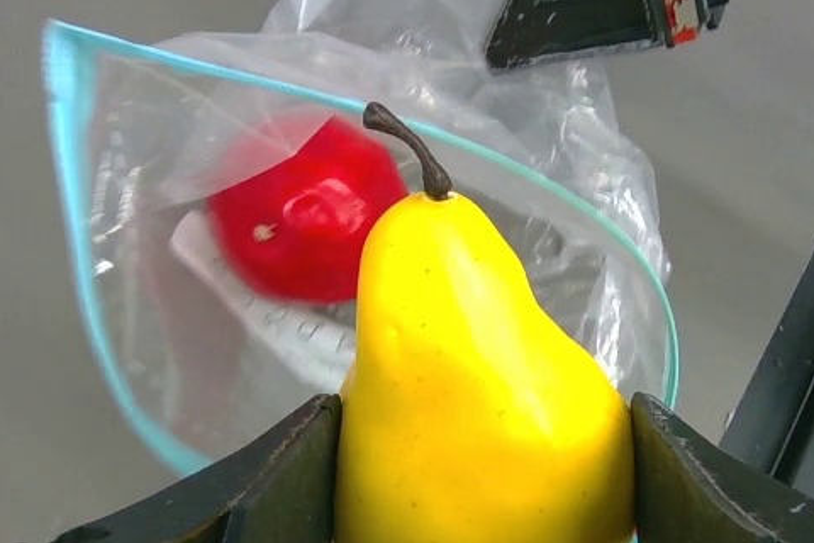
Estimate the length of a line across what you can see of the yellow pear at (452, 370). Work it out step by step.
True span ≈ 5.0 cm
Opposite edges: (357, 364), (609, 382)
Span in the image = √((609 − 357)² + (382 − 364)²) = 253 px
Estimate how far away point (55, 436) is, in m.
0.254
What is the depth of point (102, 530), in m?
0.077
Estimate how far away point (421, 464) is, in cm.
11.9
